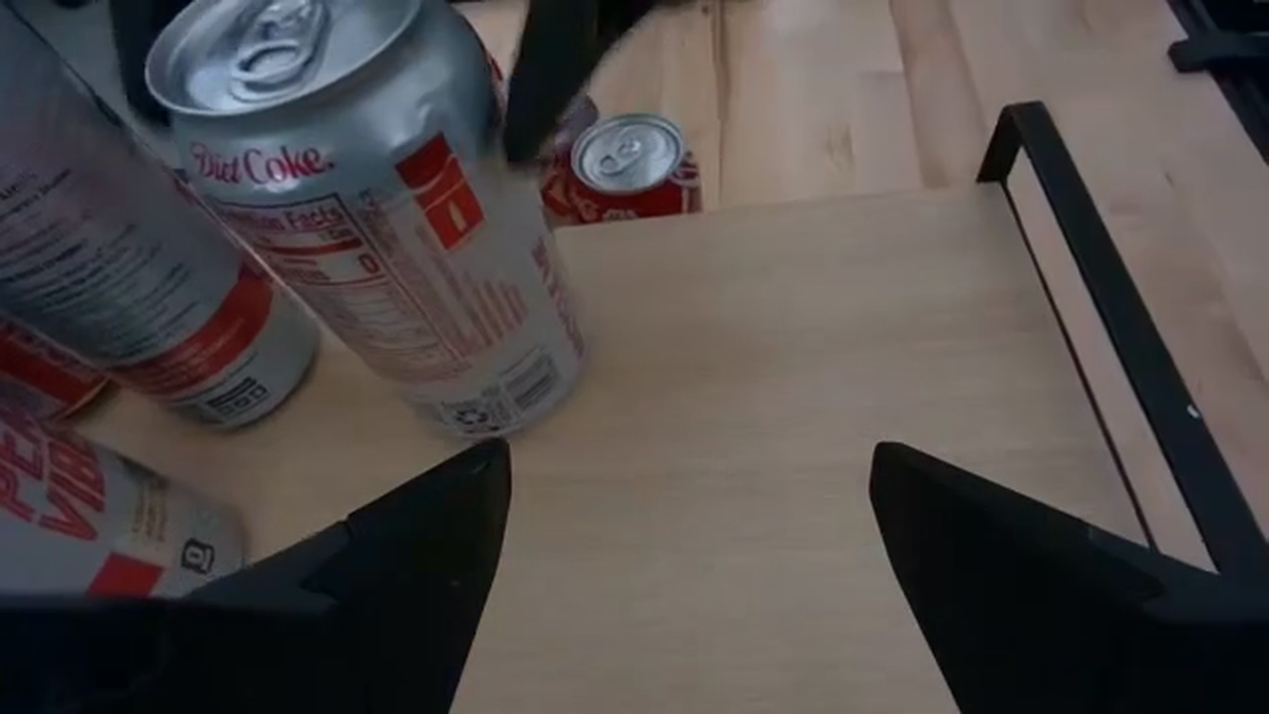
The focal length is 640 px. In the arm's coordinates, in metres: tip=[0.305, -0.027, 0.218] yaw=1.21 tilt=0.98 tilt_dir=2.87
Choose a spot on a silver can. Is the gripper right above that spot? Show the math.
Silver can: pixel (108, 532)
Where the gripper would land: (717, 602)
Offset right in the picture ≈ -0.139 m
Offset up in the picture ≈ 0.005 m
Picture right, in the arm's axes = (cos(yaw), sin(yaw)) = (cos(1.21), sin(1.21)) = (0.353, 0.936)
Picture up, in the arm's axes = (-sin(yaw), cos(yaw)) = (-0.936, 0.353)
Move = offset right * picture right + offset up * picture up = -0.139 * (0.353, 0.936) + 0.005 * (-0.936, 0.353) = (-0.054, -0.128) m
New position = tip + move = (0.305, -0.027) + (-0.054, -0.128) = (0.251, -0.155) m
Distance to move = sqrt((-0.054)^2 + (-0.128)^2) = 0.139 m
Lined up (within 0.02 m)? 0.139 >= 0.02, so no
